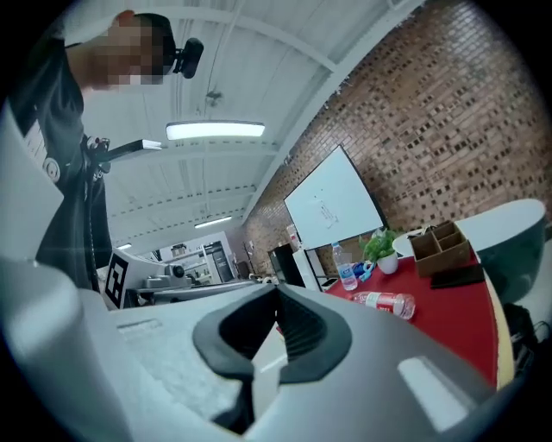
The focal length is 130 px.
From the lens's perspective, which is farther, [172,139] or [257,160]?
[257,160]

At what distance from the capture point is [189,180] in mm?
2396

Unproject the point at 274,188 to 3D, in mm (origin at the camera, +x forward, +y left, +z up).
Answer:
(2841, 63, 704)

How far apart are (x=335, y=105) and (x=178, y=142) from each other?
89.61 inches

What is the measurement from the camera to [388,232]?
1.573 feet

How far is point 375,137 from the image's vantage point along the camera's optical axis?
1.043 meters

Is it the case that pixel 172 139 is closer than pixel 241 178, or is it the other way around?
pixel 172 139

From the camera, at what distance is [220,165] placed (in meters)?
2.408

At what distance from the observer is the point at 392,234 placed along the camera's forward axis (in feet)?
1.548

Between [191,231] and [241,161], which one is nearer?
[241,161]

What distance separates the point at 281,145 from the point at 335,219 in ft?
6.047

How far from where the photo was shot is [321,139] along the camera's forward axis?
160.4cm

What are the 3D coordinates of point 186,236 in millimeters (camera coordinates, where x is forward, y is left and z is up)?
(4288, 3400, -592)

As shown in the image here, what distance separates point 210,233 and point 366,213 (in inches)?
196.83

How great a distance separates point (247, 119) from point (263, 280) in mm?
3687

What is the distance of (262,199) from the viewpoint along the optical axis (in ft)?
11.309

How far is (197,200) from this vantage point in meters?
2.946
